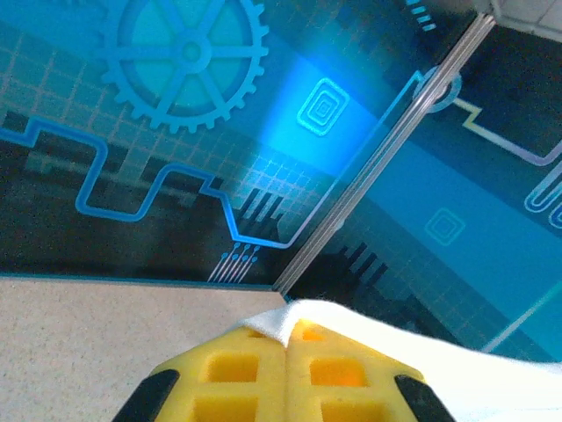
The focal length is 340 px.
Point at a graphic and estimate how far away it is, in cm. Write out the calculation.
Position in the image: (186, 66)
Endpoints: (108, 66), (260, 66)
Apparent span = 260 - 108 = 152 px
Real span: about 25.7 cm
Depth = focal length * real span / apparent span = 340 * 25.7 / 152 = 57.5 cm
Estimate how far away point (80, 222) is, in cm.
63.2
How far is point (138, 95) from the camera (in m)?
0.551
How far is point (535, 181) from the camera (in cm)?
72.4
